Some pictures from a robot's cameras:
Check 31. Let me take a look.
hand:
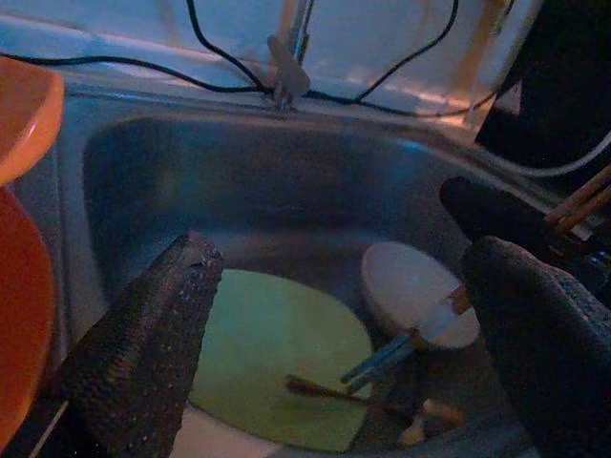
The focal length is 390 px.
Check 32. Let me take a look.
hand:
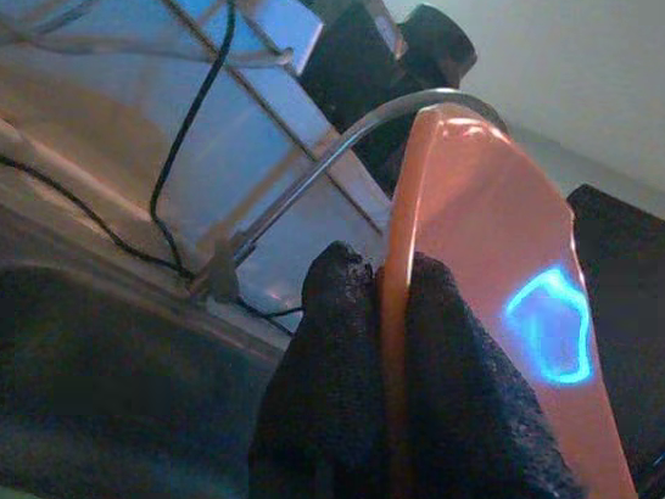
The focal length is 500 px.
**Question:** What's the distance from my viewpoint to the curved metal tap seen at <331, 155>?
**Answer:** 19.6 inches.

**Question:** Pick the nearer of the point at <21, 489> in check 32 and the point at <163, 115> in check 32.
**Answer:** The nearer one is the point at <21, 489> in check 32.

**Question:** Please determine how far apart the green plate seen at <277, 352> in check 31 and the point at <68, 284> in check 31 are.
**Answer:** 8.9 inches or so.

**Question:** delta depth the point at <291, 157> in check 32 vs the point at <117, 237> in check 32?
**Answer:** Around 3.0 inches deeper.

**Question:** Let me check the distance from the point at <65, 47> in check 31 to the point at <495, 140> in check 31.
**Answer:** 21.8 inches or so.

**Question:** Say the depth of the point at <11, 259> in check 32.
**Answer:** Roughly 12.8 inches from the viewpoint.

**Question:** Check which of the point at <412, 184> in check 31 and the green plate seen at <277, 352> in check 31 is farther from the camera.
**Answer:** The farther one is the point at <412, 184> in check 31.

